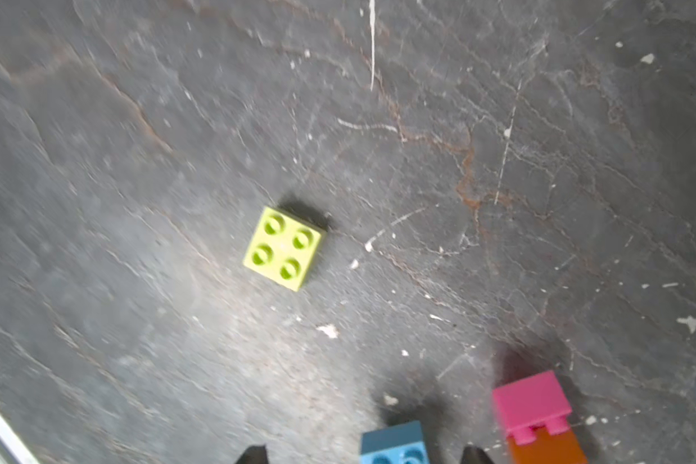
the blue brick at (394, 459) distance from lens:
0.182 m.
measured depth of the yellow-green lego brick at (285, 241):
0.194 m.
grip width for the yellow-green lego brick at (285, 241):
0.032 m.
